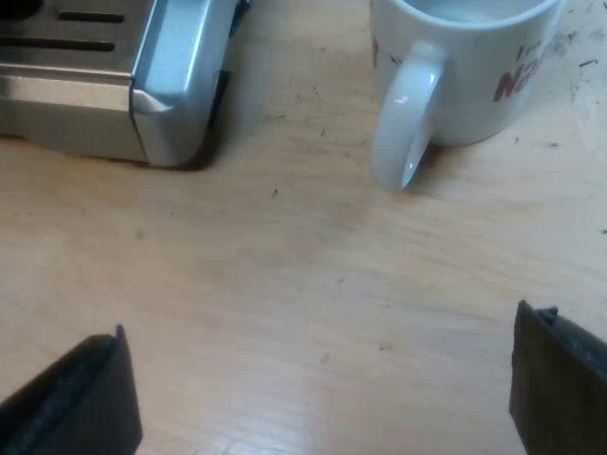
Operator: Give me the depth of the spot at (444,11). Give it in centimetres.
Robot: I'd say 33.8 centimetres.
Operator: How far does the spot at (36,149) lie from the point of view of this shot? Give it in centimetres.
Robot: Roughly 34.7 centimetres from the viewpoint.
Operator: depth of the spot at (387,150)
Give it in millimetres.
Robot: Approximately 251 millimetres.
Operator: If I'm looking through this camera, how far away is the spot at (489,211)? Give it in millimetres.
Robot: Estimated at 301 millimetres.
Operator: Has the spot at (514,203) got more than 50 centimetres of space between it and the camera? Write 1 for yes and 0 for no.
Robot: 0
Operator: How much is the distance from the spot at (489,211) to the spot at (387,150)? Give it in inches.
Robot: Straight line: 3.1 inches.
